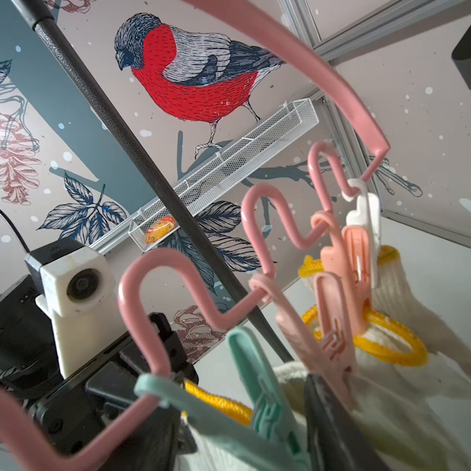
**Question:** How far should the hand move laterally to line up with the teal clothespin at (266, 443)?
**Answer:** right: 9 millimeters

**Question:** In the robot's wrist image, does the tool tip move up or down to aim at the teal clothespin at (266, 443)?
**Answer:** down

